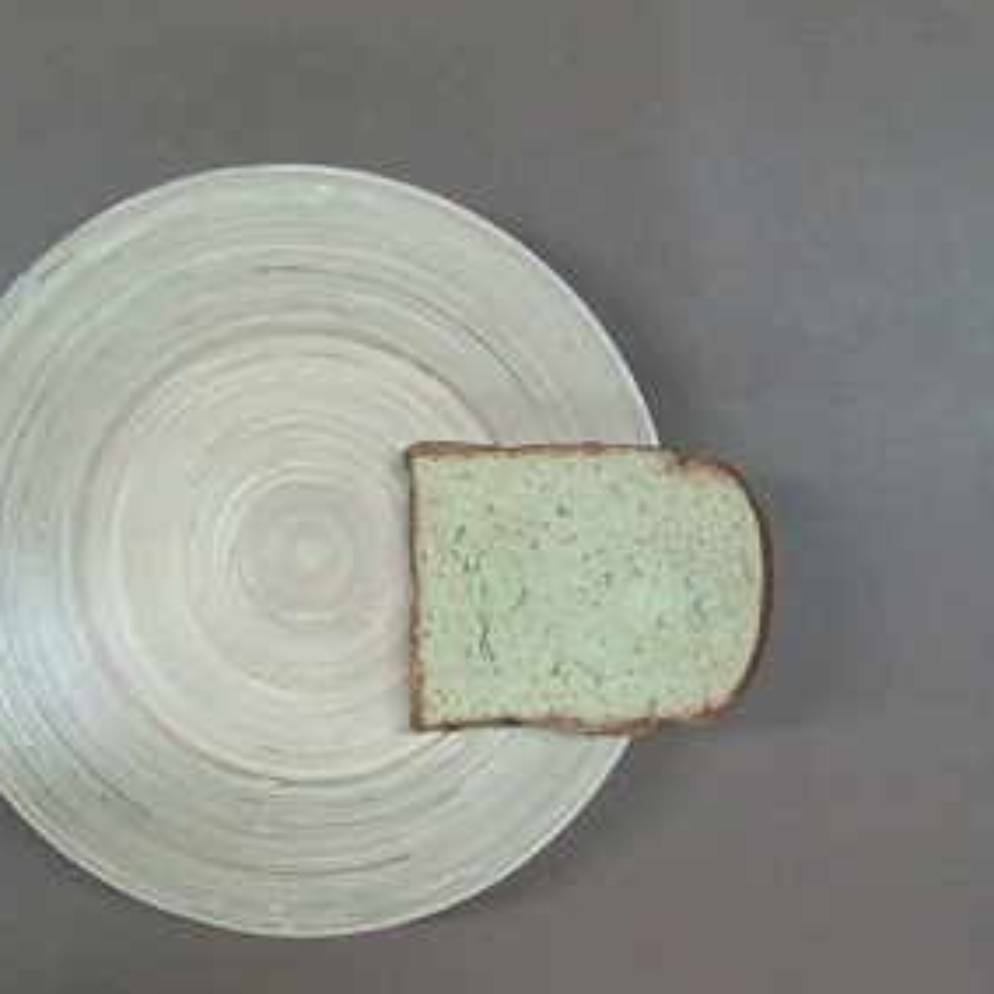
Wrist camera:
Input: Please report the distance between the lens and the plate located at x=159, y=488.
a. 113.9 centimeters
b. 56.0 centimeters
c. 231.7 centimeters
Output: b
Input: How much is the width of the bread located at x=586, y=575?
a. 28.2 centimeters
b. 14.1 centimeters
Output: b
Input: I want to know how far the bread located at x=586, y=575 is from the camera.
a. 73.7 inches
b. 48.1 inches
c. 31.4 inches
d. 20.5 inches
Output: d
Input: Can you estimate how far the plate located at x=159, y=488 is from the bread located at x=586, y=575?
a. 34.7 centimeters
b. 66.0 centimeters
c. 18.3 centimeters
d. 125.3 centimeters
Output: c
